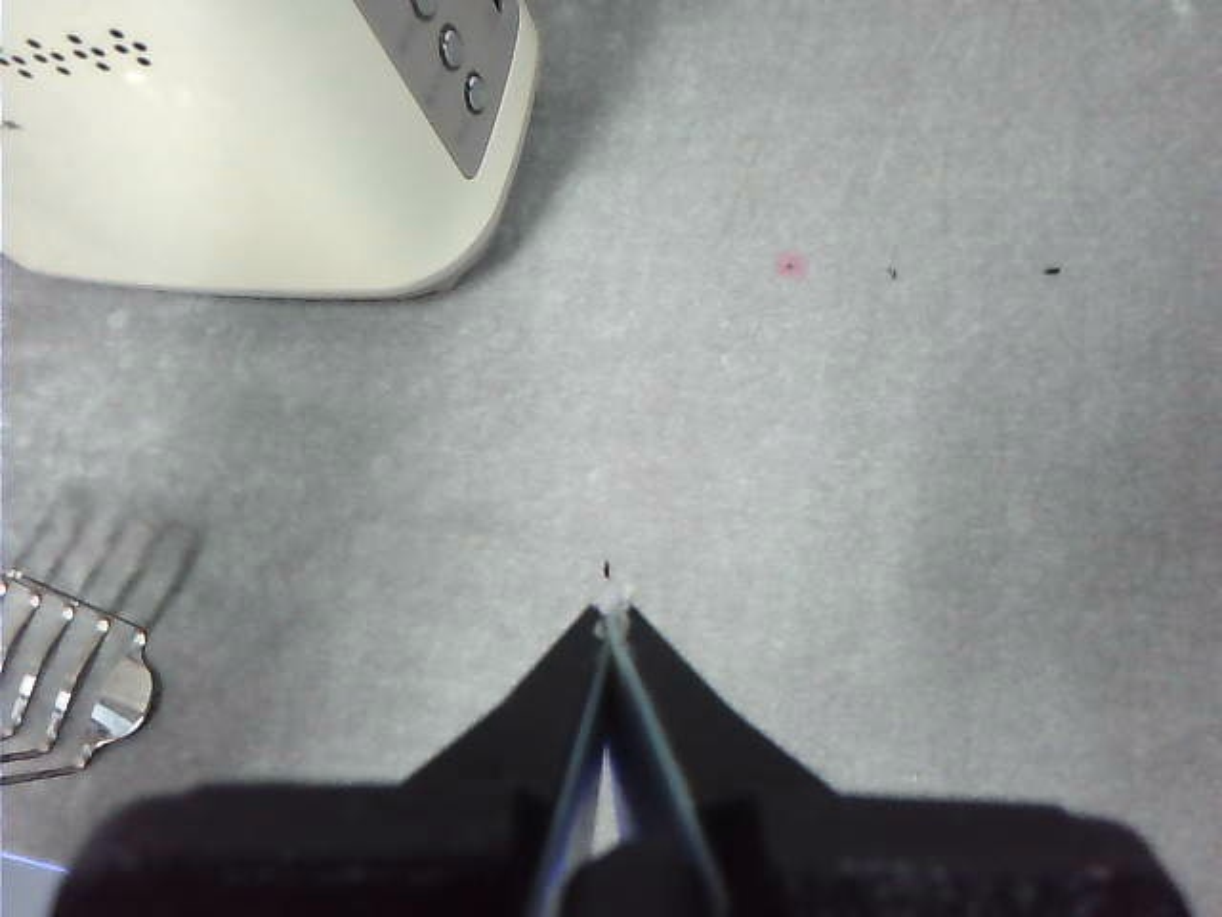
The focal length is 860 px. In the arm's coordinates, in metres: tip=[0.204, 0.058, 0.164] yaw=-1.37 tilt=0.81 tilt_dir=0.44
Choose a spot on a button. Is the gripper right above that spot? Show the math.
Button: pixel (451, 42)
Going straight down, the gripper lands at: (736, 728)
Offset right in the image ≈ -0.074 m
Offset up in the image ≈ 0.206 m
Image right, in the arm's axes = (cos(yaw), sin(yaw)) = (cos(-1.37), sin(-1.37)) = (0.199, -0.980)
Image up, in the arm's axes = (-sin(yaw), cos(yaw)) = (0.980, 0.199)
Move = offset right × image right + offset up × image up = -0.074 × (0.199, -0.980) + 0.206 × (0.980, 0.199) = (0.187, 0.114) m
New position = tip + move = (0.204, 0.058) + (0.187, 0.114) = (0.391, 0.172) m
Length of the move = √(0.187² + 0.114²) = 0.219 m
Lined up (within 0.02 m)? 0.219 ≥ 0.02, so no
